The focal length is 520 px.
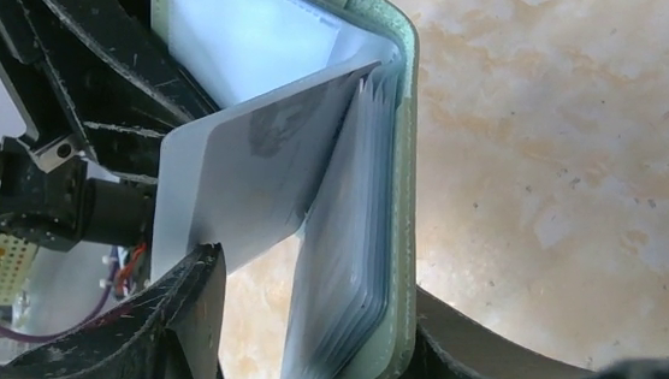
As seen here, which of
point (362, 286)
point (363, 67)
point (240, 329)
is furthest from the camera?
point (240, 329)

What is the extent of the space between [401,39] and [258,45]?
45 mm

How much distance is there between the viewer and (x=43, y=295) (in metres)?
0.776

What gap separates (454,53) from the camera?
270 millimetres

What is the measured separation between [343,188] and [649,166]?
13.5 cm

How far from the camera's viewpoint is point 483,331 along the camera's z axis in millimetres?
89

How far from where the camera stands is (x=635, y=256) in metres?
0.190

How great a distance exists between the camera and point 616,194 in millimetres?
199

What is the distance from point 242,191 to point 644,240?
0.482 ft

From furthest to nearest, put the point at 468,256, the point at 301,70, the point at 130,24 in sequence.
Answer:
the point at 468,256 → the point at 130,24 → the point at 301,70

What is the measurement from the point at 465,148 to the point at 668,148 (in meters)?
0.085

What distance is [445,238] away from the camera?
253 mm

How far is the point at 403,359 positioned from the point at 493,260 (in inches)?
6.20

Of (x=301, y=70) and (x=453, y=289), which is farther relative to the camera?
(x=453, y=289)

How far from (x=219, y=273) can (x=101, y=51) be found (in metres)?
0.080

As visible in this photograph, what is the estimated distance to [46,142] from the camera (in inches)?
7.58

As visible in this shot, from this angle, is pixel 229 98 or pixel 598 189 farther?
pixel 598 189

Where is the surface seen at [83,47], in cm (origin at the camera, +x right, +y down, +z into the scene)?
(-8.5, -4.8, 17.0)

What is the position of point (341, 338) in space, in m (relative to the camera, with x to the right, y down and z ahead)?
(0.001, 0.028, 0.097)

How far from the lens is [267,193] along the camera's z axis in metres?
0.130

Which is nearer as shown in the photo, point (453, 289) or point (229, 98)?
point (229, 98)

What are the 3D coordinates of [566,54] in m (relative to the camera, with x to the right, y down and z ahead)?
(0.097, -0.057, 0.225)

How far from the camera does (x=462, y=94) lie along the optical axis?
10.30 inches
